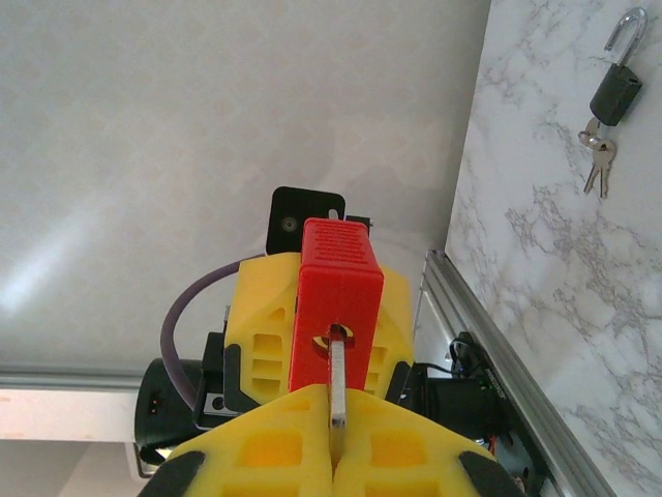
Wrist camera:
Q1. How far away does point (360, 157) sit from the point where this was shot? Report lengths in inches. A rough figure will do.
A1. approx. 25 in

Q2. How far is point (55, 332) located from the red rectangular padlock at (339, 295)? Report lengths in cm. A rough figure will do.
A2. approx. 83 cm

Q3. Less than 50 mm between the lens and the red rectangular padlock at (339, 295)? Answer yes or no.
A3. no

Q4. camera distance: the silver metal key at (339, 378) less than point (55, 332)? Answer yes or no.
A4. yes

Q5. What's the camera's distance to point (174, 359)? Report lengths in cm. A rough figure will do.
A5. approx. 21 cm

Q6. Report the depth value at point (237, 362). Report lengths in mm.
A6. approx. 145 mm

